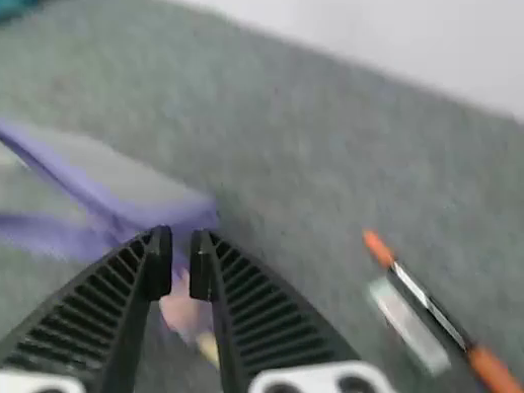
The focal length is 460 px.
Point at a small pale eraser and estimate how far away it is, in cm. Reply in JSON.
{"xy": [430, 355], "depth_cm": 28.4}
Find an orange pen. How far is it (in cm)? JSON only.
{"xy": [489, 368], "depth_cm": 28.2}
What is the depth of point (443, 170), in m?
0.392
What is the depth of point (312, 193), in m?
0.375
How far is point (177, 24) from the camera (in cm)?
52.3
